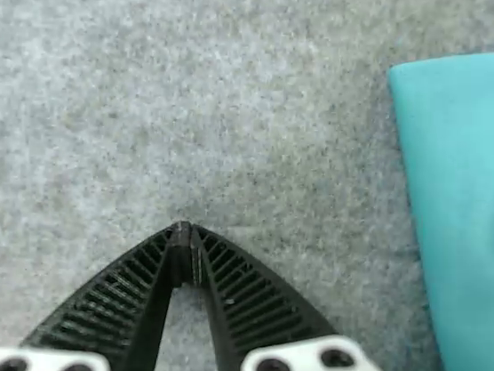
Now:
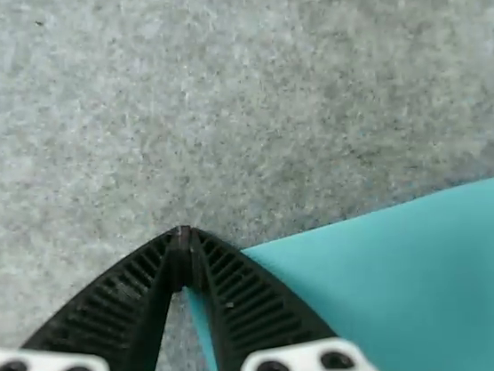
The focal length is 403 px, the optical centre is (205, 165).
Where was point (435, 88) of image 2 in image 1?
out of view
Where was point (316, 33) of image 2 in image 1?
out of view
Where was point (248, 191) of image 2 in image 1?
[458, 15]
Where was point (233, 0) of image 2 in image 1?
out of view
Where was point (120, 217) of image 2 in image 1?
[329, 20]
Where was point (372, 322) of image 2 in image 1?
out of view
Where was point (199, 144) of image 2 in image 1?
out of view
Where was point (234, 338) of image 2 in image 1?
on the gripper
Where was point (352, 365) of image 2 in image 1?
on the gripper
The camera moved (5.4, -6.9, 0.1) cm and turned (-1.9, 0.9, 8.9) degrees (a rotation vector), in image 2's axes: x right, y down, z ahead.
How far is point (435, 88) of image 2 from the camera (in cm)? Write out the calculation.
Same point in image 1: out of view, so can't triangulate
Estimated depth ≈ 12.3 cm
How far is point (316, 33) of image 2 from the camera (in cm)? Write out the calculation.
Same point in image 1: out of view, so can't triangulate
Estimated depth ≈ 12.2 cm
